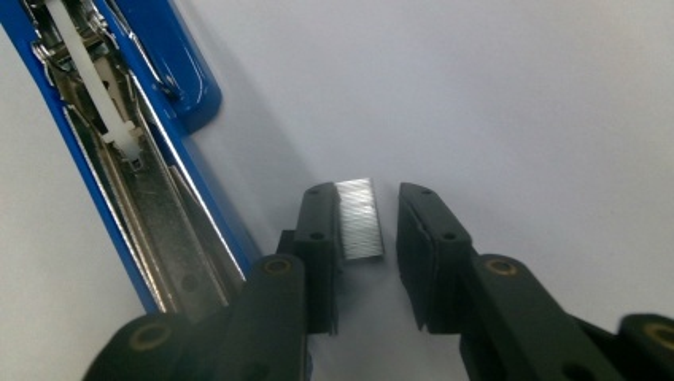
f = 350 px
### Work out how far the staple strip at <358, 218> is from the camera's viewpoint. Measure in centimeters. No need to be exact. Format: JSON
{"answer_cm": 9}

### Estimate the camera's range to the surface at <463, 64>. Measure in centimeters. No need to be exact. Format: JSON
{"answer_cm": 12}

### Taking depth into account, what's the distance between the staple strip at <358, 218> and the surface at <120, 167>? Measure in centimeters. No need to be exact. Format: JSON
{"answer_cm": 6}

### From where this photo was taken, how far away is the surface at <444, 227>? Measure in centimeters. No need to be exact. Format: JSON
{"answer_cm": 7}

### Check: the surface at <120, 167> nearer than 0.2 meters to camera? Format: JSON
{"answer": true}

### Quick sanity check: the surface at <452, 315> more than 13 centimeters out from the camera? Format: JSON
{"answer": false}

